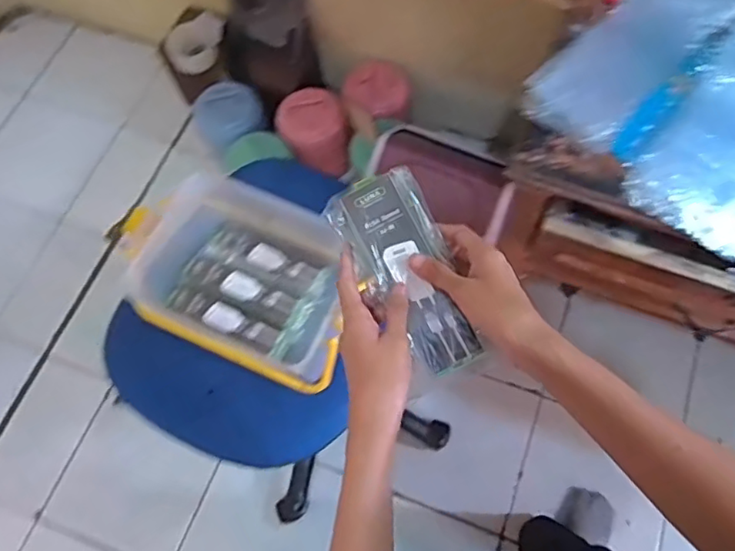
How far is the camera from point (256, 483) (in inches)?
46.13

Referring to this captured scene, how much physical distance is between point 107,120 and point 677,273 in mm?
1453

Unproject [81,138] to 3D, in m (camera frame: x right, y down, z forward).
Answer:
(-0.719, -0.347, 1.578)

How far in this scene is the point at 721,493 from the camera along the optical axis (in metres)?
0.36

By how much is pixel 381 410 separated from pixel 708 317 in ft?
1.38

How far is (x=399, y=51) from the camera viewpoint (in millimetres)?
1406

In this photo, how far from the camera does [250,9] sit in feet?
4.20

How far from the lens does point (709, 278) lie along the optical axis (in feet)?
1.84

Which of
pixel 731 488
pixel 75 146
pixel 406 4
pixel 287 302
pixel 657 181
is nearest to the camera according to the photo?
pixel 731 488

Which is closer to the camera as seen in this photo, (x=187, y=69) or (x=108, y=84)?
(x=187, y=69)

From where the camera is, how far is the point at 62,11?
1.64 metres

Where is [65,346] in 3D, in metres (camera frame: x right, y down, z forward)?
(-0.662, 0.157, 1.373)

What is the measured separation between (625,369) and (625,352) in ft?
0.14

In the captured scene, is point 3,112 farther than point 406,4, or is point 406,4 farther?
point 3,112

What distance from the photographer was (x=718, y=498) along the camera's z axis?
35.7 centimetres

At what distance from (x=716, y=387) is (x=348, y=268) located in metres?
1.08

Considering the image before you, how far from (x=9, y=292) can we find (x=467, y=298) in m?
1.31

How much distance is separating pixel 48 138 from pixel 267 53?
0.65 metres

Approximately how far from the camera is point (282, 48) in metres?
1.34

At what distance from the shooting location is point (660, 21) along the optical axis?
636mm

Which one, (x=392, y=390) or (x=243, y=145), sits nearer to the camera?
(x=392, y=390)

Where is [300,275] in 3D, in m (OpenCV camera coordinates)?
(-0.093, 0.000, 0.851)

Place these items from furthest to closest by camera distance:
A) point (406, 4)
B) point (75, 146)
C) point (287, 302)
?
point (75, 146)
point (406, 4)
point (287, 302)
